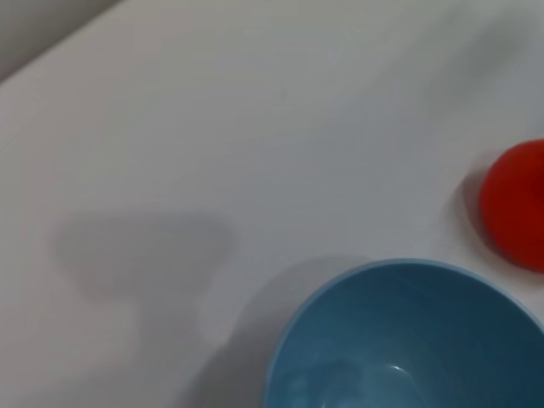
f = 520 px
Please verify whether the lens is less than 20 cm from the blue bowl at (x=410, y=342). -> No
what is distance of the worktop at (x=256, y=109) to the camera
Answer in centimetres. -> 36.0 cm
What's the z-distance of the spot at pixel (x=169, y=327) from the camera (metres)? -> 0.297 m
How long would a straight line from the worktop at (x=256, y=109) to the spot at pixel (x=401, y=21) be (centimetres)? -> 13.7 cm
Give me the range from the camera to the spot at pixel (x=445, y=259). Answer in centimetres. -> 32.7 cm
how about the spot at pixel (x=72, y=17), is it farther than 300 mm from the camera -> Yes
